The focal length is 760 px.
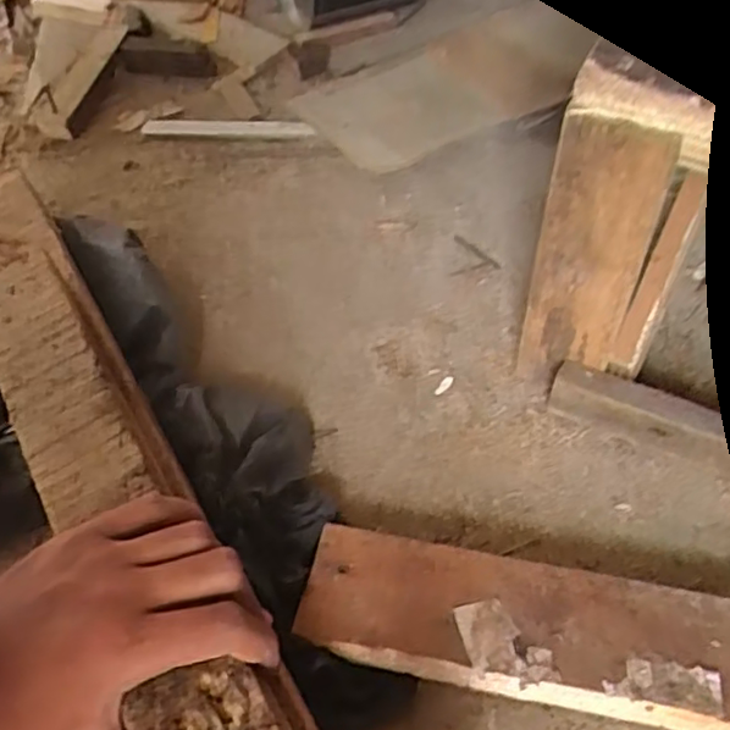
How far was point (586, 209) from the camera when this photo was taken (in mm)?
378

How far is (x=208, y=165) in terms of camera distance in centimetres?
64.3

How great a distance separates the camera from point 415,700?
1.239 ft

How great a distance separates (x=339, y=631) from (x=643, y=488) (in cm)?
20.1

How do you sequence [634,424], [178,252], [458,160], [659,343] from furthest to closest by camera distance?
[458,160] → [178,252] → [659,343] → [634,424]

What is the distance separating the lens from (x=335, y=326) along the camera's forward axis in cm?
52.8

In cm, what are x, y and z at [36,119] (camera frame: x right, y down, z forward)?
(-29.8, -22.3, 68.8)

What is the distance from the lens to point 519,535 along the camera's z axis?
0.434 metres

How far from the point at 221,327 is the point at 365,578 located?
0.231m

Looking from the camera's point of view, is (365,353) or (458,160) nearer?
(365,353)

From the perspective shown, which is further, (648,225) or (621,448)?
(621,448)

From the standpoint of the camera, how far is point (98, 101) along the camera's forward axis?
2.351ft

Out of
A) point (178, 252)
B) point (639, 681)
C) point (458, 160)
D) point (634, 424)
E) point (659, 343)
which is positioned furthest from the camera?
point (458, 160)

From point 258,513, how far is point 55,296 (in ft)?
0.569

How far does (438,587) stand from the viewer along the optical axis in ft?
1.281

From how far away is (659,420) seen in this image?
17.25 inches

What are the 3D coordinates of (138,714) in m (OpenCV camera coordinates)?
(-0.092, 0.142, 0.309)

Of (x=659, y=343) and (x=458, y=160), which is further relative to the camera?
(x=458, y=160)

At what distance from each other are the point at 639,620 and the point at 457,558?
94 mm

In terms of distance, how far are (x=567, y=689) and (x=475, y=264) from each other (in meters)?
0.306

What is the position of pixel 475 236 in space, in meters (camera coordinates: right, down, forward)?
(0.084, -0.098, 0.579)

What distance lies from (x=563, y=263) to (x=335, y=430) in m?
0.175

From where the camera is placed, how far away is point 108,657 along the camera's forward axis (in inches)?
11.63
